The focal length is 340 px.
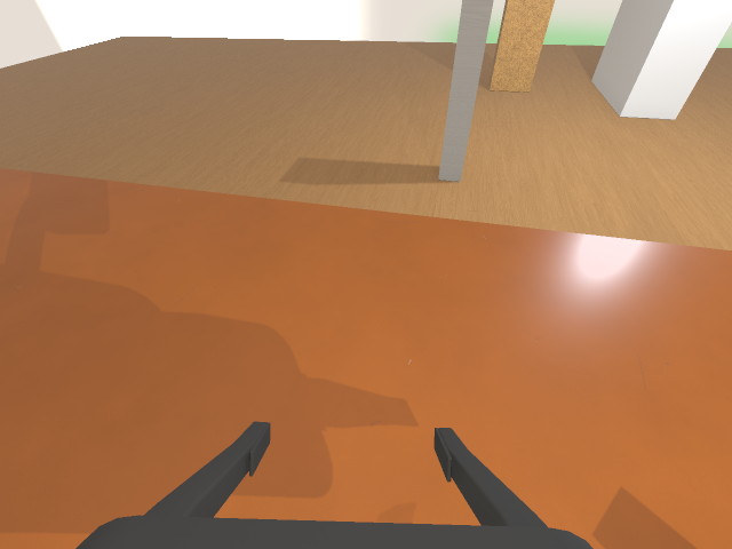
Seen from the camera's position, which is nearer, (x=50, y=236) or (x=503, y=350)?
(x=503, y=350)

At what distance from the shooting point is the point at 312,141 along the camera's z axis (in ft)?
6.297

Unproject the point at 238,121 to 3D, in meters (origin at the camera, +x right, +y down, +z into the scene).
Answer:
(-0.802, -0.961, 2.163)

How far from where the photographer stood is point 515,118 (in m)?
2.096

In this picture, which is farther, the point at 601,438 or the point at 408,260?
the point at 408,260

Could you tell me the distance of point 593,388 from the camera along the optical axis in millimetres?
190

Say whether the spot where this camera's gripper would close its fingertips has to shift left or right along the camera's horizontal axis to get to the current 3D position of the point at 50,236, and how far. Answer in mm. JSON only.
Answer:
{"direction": "left", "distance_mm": 274}

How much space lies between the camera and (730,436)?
0.171 metres

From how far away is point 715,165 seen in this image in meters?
1.612

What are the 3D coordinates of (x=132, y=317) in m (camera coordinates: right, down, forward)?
(-0.160, 0.029, 0.235)

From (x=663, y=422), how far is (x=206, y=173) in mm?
1851

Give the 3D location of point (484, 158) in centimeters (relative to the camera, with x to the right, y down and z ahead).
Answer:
(59.2, -58.0, 171.9)

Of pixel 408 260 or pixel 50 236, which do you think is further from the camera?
pixel 50 236

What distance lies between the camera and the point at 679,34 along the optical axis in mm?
1767

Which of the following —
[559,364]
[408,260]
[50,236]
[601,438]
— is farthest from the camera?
[50,236]

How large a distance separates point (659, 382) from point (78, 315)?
1.205 ft

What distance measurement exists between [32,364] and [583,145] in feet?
7.224

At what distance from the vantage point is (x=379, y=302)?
0.240 meters

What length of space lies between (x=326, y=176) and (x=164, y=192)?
4.326 feet

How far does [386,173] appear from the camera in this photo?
163.0cm

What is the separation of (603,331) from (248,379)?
221 millimetres

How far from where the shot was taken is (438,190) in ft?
4.942

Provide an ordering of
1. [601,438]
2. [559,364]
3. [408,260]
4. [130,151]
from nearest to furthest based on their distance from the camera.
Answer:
[601,438], [559,364], [408,260], [130,151]

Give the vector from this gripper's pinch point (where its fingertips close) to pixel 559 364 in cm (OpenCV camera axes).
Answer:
(12.0, -2.1, 4.5)

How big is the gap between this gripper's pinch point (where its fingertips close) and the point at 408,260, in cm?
14.8

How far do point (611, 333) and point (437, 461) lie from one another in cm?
14.1
